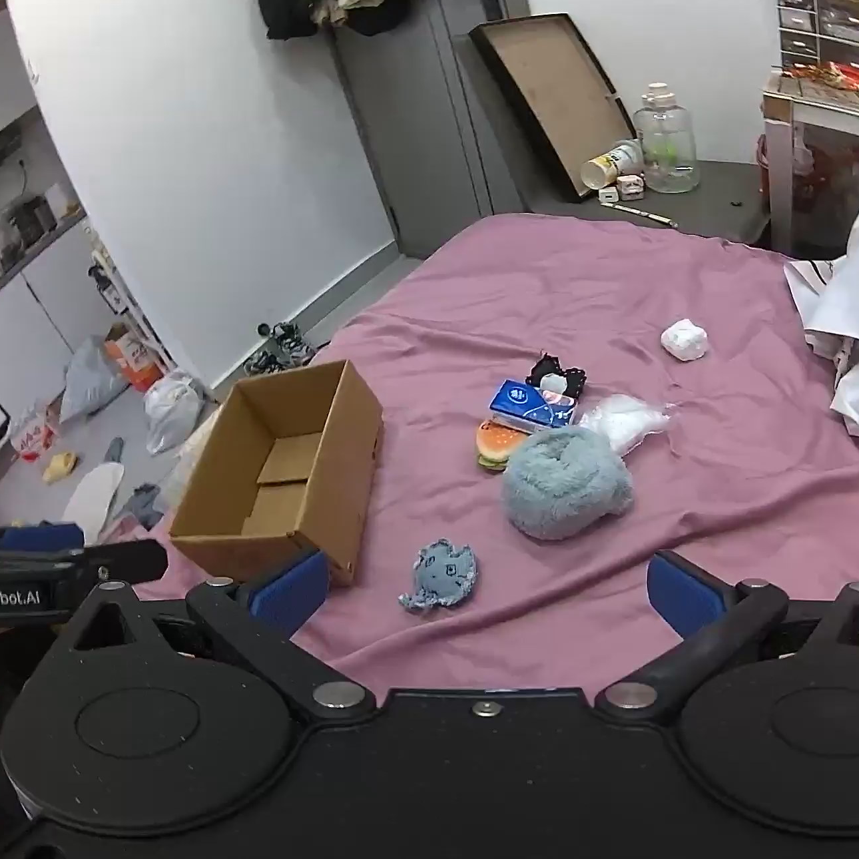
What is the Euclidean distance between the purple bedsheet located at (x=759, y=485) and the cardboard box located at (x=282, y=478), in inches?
About 18.3 inches.
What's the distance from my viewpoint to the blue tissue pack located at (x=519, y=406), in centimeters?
About 43.6 centimeters.
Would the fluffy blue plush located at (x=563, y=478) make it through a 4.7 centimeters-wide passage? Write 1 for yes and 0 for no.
0
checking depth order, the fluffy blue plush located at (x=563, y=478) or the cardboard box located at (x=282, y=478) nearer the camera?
The fluffy blue plush.
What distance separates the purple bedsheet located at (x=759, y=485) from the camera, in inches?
About 13.6 inches.
